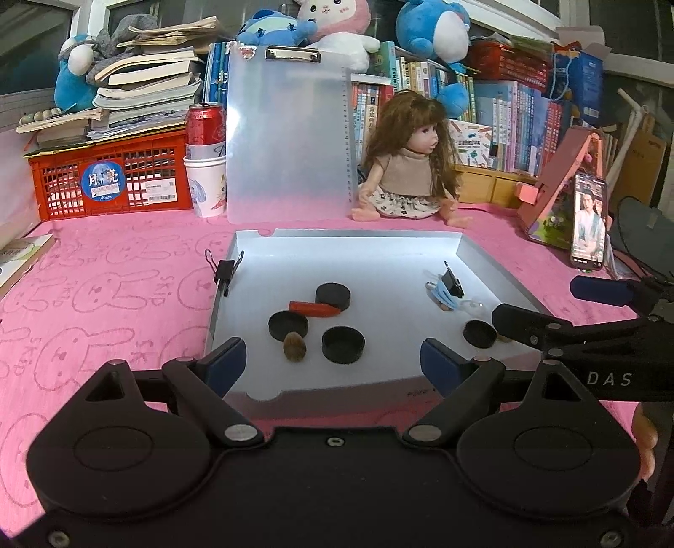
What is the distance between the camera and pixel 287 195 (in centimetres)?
50.0

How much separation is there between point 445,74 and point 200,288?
25.46 inches

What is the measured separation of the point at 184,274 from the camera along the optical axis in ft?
1.07

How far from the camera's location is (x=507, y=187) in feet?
2.10

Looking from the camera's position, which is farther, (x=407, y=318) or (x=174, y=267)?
(x=174, y=267)

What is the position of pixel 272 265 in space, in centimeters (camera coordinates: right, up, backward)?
(-7.0, 0.1, -34.9)

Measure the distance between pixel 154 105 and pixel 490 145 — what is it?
677 millimetres

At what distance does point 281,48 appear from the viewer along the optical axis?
0.45 m

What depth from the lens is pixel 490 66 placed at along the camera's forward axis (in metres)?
0.58

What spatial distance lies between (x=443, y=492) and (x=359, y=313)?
24.8 centimetres

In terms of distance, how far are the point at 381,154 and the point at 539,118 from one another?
19.49 inches

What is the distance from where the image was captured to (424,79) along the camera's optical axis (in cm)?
57.2

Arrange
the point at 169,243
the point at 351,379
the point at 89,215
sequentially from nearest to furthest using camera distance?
the point at 351,379, the point at 169,243, the point at 89,215

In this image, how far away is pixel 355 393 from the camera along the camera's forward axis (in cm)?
18.0

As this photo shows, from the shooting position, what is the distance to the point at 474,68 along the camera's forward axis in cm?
62.1

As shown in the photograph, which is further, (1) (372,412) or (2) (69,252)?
(2) (69,252)

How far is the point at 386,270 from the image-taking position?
1.182 feet

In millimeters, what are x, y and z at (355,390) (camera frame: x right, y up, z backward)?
(12, -75, -179)

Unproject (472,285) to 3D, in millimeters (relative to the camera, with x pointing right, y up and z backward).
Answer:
(165, -23, -351)

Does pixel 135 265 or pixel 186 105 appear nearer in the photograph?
pixel 135 265

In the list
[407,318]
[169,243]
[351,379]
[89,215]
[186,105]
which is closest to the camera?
[351,379]

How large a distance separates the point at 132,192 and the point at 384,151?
463 mm

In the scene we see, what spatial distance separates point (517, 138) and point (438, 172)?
0.32m
